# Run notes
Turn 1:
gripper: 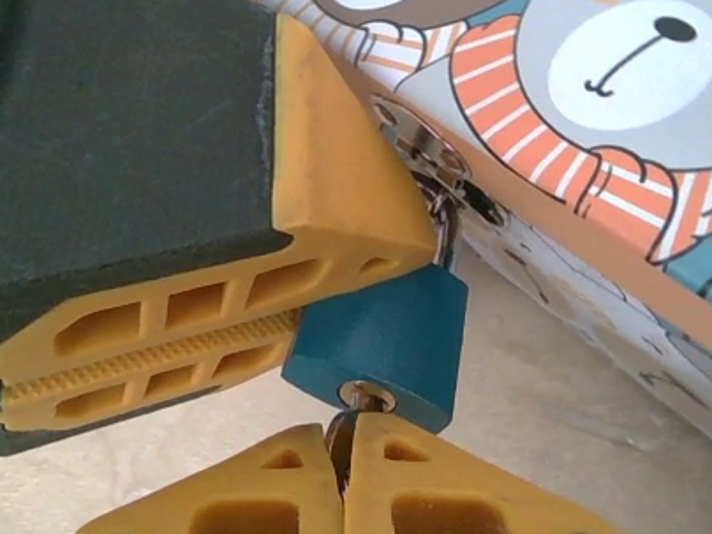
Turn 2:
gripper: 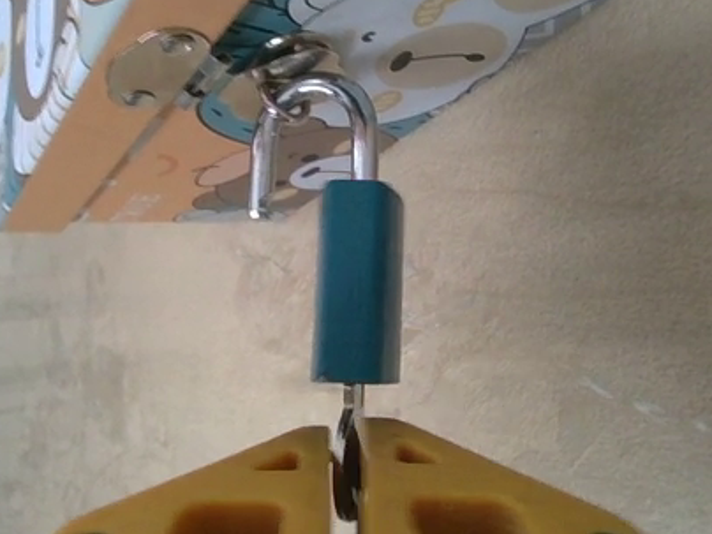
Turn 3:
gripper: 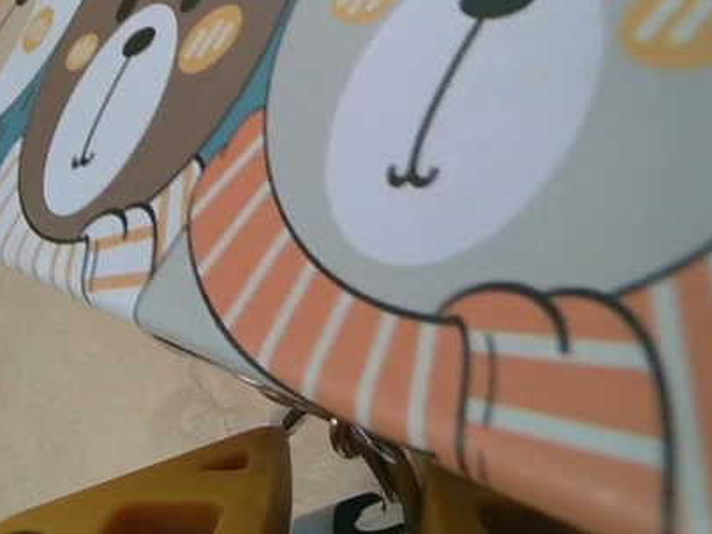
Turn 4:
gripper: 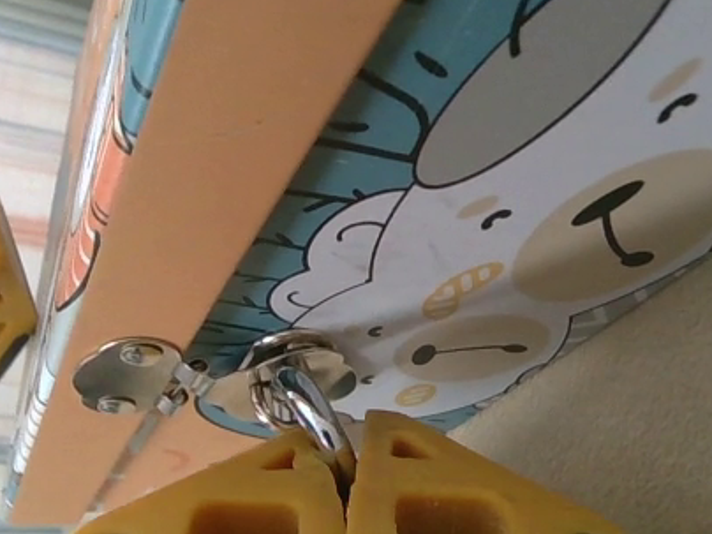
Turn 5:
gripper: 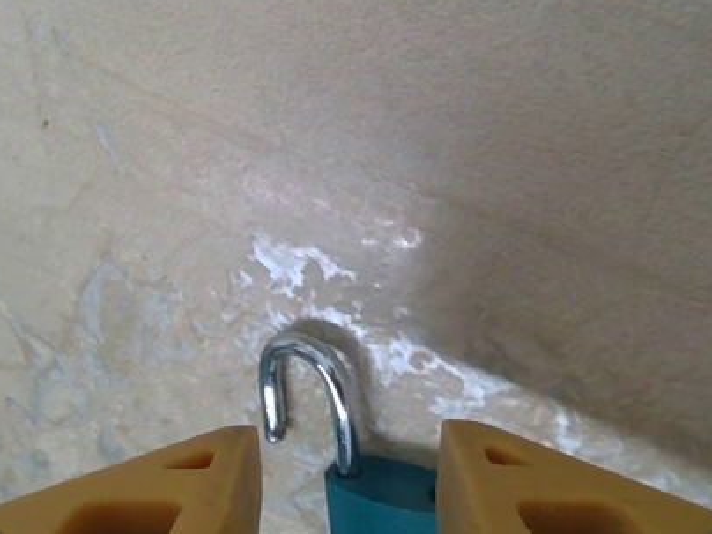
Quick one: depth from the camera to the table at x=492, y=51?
Roughly 9.1 cm.
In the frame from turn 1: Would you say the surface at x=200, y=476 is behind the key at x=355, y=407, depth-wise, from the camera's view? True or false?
False.
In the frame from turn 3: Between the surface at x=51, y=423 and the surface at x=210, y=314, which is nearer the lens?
The surface at x=210, y=314, by the look of it.
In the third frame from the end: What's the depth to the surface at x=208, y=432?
Estimated at 15.6 cm.
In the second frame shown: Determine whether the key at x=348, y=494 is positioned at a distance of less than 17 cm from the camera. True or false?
True.
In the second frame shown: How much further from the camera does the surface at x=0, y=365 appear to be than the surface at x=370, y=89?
My estimate is 42.4 cm.
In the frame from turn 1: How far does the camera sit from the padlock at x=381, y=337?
Somewhere near 9.7 cm.
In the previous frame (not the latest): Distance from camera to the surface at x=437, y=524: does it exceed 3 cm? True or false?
True.
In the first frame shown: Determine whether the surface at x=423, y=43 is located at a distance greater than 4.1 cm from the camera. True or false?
True.
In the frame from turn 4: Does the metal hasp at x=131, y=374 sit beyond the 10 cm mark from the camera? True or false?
False.
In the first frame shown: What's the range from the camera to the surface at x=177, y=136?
Depth: 7.5 cm.
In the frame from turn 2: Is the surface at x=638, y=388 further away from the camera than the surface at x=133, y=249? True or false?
False.
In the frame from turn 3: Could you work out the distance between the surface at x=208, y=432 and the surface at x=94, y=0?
roughly 10.0 cm
